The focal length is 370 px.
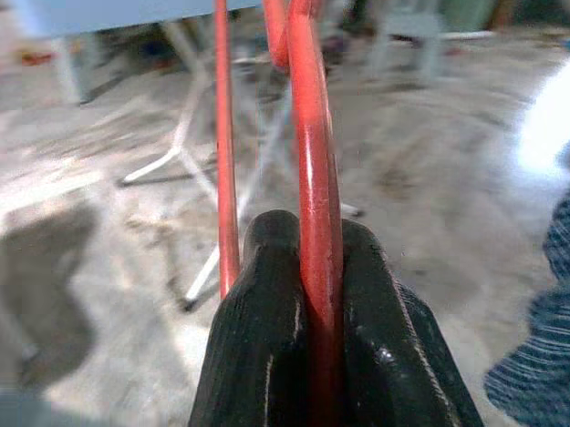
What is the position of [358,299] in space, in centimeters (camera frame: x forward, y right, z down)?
(6.0, 1.2, 1.4)

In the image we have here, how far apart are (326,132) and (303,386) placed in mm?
46

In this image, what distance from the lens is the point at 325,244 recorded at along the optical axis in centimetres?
6.6

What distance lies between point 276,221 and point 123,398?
2.814ft

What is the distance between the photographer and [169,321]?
0.890 m

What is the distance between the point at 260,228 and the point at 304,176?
0.017 meters

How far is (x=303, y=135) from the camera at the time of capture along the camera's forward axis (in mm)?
74

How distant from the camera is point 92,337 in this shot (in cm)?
85.7

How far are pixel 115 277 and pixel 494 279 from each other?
1025 millimetres

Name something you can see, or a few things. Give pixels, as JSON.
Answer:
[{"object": "red hanger", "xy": [308, 166]}]

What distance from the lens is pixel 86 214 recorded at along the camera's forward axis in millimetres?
1132

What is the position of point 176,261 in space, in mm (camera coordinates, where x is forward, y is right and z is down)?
(1019, -298, 133)

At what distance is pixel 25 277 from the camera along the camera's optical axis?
95.8 cm

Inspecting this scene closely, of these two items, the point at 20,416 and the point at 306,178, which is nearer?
the point at 306,178

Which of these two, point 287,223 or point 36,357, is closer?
point 287,223

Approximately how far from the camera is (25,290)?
93.1 centimetres

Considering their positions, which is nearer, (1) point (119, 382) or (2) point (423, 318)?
(2) point (423, 318)

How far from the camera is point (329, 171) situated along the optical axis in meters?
0.071
